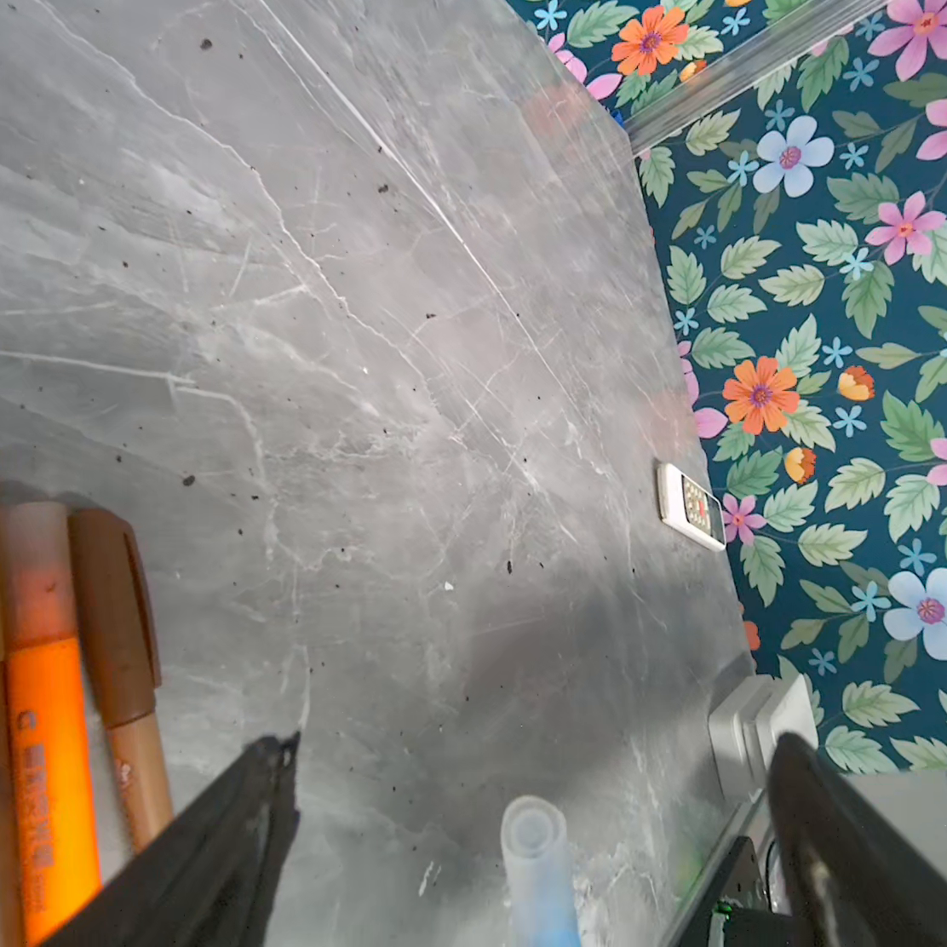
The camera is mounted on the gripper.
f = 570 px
Q: In a 180-degree rotated copy of this photo, is the gripper to the left of the brown pen at (110, 582)?
A) yes
B) no
A: A) yes
Q: Suppose a robot drags the orange pen at (42, 643) a little to the left. Relative to the image, is that away from the centre or toward the centre?
A) away from the centre
B) toward the centre
A: A) away from the centre
